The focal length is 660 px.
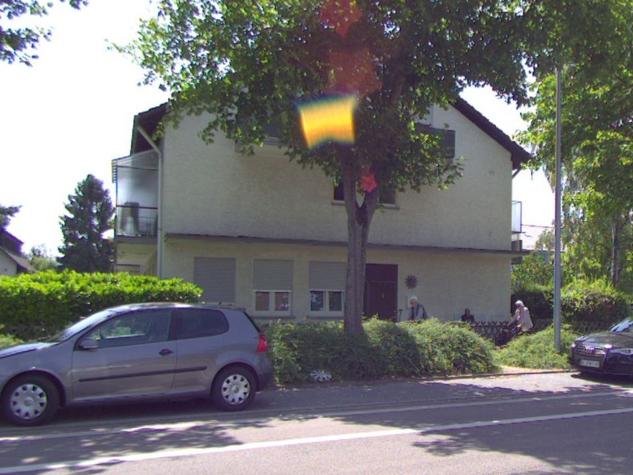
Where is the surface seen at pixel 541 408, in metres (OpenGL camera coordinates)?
(3.18, -2.32, -8.97)

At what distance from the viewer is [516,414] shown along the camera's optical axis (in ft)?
27.6

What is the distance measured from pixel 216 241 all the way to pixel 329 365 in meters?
8.95

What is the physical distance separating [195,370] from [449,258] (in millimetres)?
15062

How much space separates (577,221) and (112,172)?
58.7 ft

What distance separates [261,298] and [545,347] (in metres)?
9.23

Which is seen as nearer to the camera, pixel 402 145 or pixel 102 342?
pixel 102 342

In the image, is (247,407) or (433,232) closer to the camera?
(247,407)

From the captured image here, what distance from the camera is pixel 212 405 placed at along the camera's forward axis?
948 centimetres

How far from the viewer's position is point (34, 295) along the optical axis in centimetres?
1465

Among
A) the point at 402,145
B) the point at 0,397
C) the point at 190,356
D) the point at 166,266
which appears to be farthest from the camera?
the point at 166,266

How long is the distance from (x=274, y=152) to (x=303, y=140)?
870 cm

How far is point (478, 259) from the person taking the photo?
23.3m

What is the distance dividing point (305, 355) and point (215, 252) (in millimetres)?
8791

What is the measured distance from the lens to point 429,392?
10881mm

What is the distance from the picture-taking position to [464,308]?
22.2 meters

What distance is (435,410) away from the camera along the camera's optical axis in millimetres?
8991

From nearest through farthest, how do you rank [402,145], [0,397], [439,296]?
[0,397] < [402,145] < [439,296]

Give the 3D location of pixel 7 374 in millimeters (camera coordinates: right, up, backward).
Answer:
(-3736, -1625, -8436)

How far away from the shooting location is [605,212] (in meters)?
23.5

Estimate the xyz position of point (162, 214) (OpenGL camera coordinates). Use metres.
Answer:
(-4.50, 0.63, -20.36)

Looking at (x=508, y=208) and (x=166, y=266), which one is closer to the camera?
(x=166, y=266)

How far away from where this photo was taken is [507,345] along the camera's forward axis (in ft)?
53.2
